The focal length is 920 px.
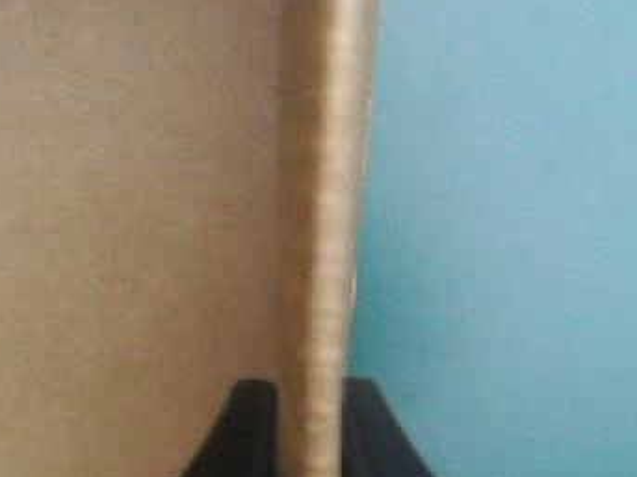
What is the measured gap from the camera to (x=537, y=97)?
204 millimetres

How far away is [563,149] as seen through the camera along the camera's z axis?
0.205 metres

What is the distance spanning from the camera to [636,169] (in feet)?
0.674

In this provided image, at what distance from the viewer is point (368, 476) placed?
0.307 feet

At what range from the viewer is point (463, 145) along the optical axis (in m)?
0.206

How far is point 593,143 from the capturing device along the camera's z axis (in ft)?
0.672

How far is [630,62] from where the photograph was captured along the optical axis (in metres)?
0.203
